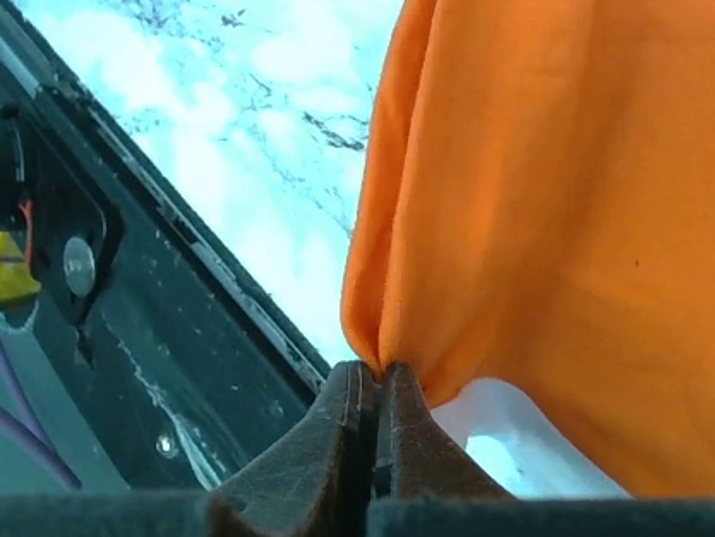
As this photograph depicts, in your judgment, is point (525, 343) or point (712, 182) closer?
point (712, 182)

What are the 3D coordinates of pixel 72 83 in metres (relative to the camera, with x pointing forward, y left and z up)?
(0.351, 0.143, 0.093)

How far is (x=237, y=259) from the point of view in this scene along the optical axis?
273 millimetres

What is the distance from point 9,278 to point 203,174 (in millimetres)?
202

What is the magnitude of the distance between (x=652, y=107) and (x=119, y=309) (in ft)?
0.872

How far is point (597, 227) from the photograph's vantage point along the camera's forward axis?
15.9cm

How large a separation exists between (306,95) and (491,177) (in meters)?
0.112

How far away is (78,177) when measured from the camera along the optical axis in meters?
0.342

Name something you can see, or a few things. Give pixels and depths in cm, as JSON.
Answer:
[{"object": "black frame rail", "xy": [112, 280], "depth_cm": 33.9}, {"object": "underwear", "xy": [678, 167], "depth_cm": 14.9}]

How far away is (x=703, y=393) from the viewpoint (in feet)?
0.476

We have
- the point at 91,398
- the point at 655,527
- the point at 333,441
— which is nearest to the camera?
the point at 655,527

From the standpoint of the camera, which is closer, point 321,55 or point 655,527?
point 655,527

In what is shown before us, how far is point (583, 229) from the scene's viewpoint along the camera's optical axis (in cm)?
16.0

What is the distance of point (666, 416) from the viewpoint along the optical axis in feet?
0.496

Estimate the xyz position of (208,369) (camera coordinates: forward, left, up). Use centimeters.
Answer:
(29.2, 6.3, -4.3)

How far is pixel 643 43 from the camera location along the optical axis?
15.0 cm

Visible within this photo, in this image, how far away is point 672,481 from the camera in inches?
6.08

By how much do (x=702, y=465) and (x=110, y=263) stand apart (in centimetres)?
28.0
